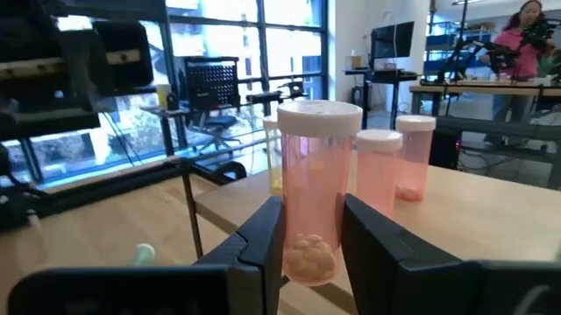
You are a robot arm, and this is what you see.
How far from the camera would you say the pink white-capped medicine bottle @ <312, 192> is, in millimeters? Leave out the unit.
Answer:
88
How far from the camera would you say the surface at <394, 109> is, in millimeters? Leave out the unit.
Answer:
3265
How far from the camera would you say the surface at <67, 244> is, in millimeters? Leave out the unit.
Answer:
431
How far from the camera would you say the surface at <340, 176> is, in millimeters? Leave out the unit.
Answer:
87
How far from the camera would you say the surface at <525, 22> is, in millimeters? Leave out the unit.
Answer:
2540
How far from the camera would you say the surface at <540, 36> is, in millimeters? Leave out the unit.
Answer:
2409
